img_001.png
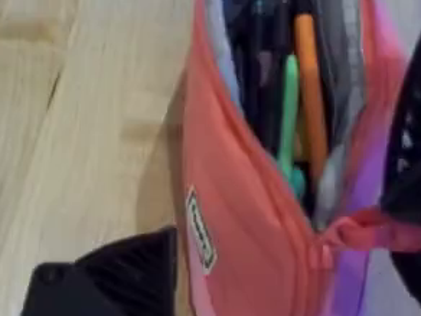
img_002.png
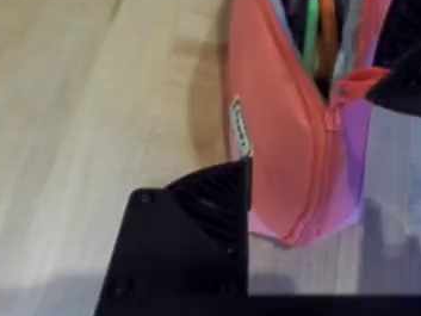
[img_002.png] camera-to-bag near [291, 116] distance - 19.9 centimetres
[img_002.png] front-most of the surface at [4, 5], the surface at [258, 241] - the surface at [258, 241]
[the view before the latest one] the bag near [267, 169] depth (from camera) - 19.7 centimetres
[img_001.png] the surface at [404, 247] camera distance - 18.3 centimetres
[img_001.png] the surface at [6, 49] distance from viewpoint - 32.2 centimetres
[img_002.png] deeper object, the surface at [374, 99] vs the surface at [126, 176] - the surface at [126, 176]
